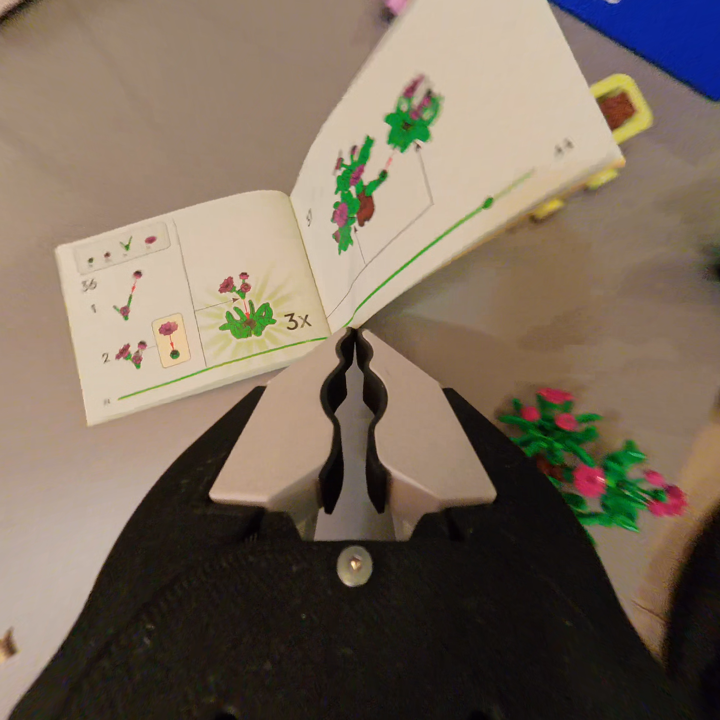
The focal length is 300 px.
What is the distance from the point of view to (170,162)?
19.0 centimetres

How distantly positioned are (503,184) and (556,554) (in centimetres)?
10.3

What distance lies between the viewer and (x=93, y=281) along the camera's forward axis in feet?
0.547

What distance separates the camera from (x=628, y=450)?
6.00 inches

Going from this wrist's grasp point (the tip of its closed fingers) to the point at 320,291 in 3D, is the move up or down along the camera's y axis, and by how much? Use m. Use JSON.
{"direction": "up", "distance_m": 0.026}

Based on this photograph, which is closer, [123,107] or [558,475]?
[558,475]

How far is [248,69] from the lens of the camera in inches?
8.10

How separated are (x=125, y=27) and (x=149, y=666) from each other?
336 millimetres

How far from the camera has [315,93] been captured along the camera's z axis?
20.7 cm

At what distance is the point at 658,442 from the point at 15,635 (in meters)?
0.357

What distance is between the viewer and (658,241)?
211 mm

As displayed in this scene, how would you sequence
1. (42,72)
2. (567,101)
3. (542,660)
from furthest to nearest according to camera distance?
(42,72) → (567,101) → (542,660)

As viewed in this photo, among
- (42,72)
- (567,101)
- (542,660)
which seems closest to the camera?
(542,660)

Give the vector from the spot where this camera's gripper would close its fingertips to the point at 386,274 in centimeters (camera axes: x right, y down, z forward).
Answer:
(1.1, -2.2, -2.4)

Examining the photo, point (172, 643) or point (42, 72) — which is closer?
point (172, 643)

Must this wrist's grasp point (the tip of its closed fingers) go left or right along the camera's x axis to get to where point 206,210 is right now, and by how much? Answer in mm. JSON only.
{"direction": "left", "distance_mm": 94}

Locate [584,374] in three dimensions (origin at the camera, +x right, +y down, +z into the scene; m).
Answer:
(0.141, 0.009, 0.190)

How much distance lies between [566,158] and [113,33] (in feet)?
0.973

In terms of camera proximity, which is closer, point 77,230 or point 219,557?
point 219,557

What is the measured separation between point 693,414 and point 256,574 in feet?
0.881

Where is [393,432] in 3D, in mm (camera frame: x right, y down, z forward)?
(9, 19, 80)

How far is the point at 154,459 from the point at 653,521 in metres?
0.285

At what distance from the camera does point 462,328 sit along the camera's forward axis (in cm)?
18.8

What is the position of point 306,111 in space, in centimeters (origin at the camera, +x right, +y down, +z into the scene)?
(-3.6, -16.8, 20.4)

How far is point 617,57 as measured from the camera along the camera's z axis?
235 mm

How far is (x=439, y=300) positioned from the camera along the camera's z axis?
0.623ft

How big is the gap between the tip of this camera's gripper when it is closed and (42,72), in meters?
0.266
